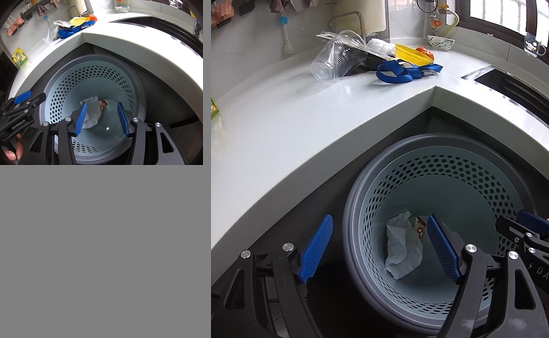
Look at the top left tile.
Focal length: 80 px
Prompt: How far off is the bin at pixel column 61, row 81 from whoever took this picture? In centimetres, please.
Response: Roughly 23.0 centimetres.

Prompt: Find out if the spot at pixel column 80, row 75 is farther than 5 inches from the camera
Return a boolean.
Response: true

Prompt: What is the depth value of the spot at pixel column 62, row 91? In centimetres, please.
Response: Somewhere near 24.6 centimetres.

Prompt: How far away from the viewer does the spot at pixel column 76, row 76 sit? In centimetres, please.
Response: It's about 25.8 centimetres away.

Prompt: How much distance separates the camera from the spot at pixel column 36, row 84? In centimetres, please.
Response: The depth is 18.0 centimetres.

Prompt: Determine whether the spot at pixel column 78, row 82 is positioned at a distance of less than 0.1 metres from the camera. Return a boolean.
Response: false

